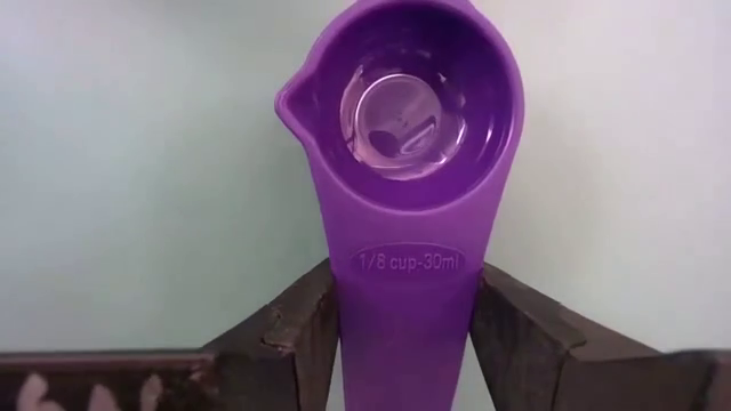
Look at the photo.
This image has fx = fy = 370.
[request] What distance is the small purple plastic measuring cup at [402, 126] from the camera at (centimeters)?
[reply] 9.8 cm
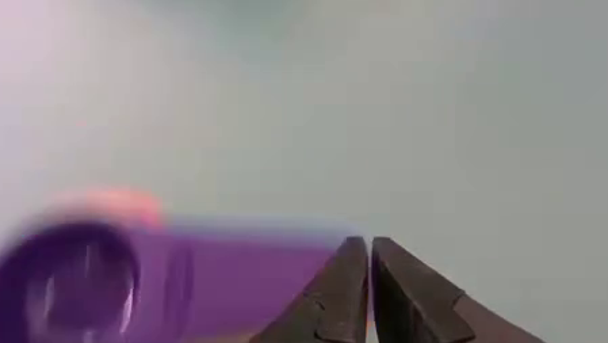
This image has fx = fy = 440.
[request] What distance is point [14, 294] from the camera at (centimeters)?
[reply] 15.5 cm
